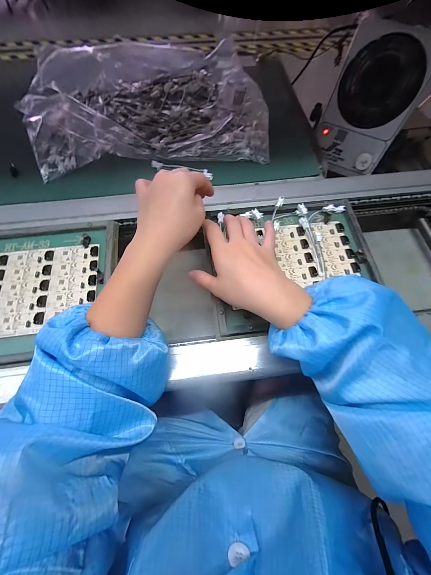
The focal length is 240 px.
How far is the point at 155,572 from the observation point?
0.188m

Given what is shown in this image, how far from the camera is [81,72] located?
48.8 cm

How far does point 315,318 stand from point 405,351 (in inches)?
4.01

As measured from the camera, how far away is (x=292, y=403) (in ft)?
1.518

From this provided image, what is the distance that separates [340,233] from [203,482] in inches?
15.22

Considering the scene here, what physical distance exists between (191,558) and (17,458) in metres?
0.167

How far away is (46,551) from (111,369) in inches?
4.73

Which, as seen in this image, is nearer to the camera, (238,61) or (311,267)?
(311,267)

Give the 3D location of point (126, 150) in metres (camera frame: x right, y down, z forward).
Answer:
(-0.159, -0.245, 0.430)

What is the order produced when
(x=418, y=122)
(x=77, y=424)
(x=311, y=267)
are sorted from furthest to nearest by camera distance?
(x=418, y=122) → (x=311, y=267) → (x=77, y=424)

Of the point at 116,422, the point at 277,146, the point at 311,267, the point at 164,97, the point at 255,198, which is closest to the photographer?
the point at 116,422

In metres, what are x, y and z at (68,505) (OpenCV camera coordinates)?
(-0.112, 0.166, 0.183)

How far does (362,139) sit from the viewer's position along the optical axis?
1.499 feet

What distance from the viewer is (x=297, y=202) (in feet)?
1.274

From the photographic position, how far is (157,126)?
1.506 feet

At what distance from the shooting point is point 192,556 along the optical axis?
0.207m

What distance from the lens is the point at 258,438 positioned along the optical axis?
41.9 centimetres

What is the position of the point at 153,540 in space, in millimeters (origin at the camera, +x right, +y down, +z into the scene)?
(-53, 218, 206)

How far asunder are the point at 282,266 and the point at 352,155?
0.317 metres

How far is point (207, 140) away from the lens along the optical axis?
17.47 inches

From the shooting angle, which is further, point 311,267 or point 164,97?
point 164,97

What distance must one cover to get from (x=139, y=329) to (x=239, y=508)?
8.59 inches

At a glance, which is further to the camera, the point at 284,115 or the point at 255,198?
the point at 284,115
